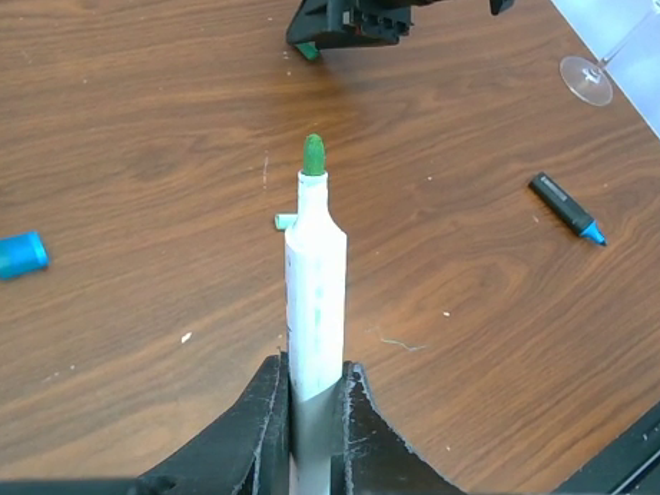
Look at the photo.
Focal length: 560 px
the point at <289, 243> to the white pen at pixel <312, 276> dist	0.3 in
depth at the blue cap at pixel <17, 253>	14.2 in
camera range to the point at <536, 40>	28.0 in
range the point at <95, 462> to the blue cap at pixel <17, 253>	5.6 in
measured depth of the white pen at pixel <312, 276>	4.3 in
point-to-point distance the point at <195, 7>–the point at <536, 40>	16.7 in
